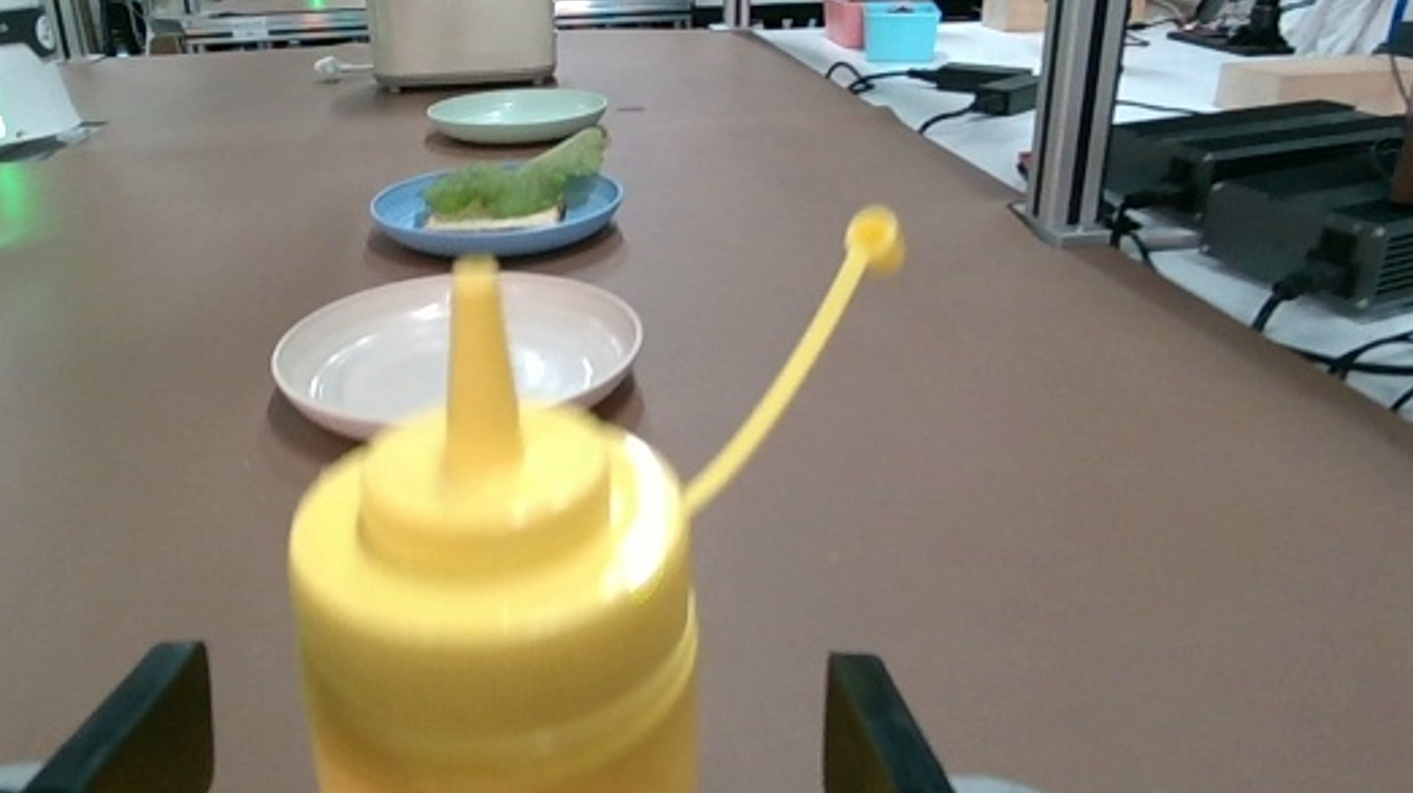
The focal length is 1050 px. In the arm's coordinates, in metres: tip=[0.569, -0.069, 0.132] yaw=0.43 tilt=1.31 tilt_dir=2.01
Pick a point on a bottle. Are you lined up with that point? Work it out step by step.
Bottle: at (496, 656)
Spot straight below the gripper: (527, 675)
Error right in the picture ≈ -0.003 m
Error up in the picture ≈ -0.012 m
Picture right, in the arm's axes = (cos(yaw), sin(yaw)) = (cos(0.43), sin(0.43)) = (0.909, 0.417)
Picture up, in the arm's axes = (-sin(yaw), cos(yaw)) = (-0.417, 0.909)
Move = error right × picture right + error up × picture up = -0.003 × (0.909, 0.417) + (-0.012) × (-0.417, 0.909) = (0.002, -0.012) m
Goal = tip + move = (0.569, -0.069) + (0.002, -0.012) = (0.571, -0.081) m
Distance to move = √(0.002² + (-0.012)²) = 0.012 m
Lined up (within 0.02 m)? 0.012 < 0.02, so yes
